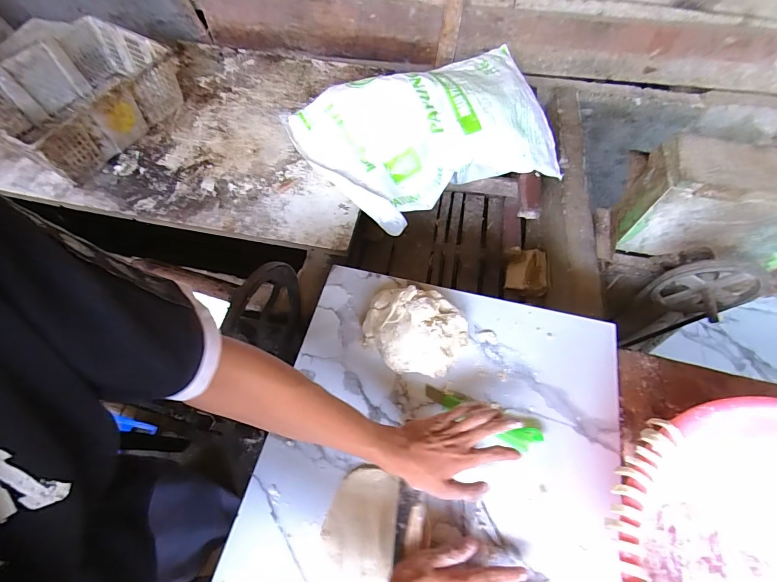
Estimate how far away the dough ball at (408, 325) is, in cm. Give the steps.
Edges: (361, 330), (468, 330)
True size ≈ 16.4 cm
Apparent size = 468 - 361 = 107 px
Focal length ≈ 380 px
Depth = focal length × true size / apparent size = 380 × 16.4 / 107 = 58.2 cm
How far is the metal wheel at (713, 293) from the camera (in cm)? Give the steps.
Edges: (643, 288), (766, 288)
True size ≈ 26.2 cm
Apparent size = 766 - 643 = 123 px
Depth = focal length × true size / apparent size = 380 × 26.2 / 123 = 80.9 cm
